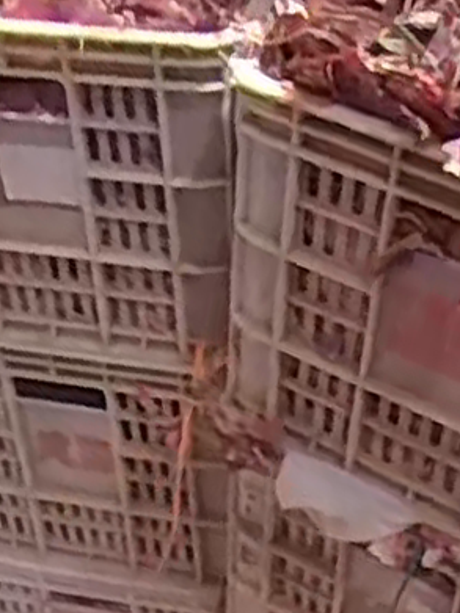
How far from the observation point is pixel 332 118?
2.051 feet

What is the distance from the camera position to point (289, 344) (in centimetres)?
74.5

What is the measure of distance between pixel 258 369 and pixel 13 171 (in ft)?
0.791

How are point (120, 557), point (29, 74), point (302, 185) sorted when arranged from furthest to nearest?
1. point (120, 557)
2. point (29, 74)
3. point (302, 185)

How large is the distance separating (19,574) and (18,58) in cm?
57.3

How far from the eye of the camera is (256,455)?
2.622 ft

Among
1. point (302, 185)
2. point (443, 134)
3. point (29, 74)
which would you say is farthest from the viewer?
point (29, 74)

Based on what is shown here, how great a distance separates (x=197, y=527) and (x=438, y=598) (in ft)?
0.912

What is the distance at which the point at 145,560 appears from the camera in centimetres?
106.1

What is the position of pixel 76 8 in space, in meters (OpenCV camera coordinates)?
(-0.105, -0.205, 0.760)

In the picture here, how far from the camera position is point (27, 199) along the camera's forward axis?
0.849 m

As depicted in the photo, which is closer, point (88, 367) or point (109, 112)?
point (109, 112)

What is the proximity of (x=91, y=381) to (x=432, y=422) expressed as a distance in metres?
0.338

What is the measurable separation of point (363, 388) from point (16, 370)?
35.6 centimetres

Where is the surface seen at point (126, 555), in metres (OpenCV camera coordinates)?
(-0.101, 0.245, 1.067)

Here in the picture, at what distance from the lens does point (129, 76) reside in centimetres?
75.4

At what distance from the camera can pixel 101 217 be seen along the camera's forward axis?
0.840m

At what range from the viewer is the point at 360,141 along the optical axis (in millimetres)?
621

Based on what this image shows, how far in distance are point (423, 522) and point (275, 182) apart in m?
0.256

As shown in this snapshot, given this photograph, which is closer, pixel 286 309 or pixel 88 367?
pixel 286 309

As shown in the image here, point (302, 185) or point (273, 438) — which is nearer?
point (302, 185)

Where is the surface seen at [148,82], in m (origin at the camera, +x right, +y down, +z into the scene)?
(-0.056, -0.154, 0.753)

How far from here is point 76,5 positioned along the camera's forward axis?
764mm
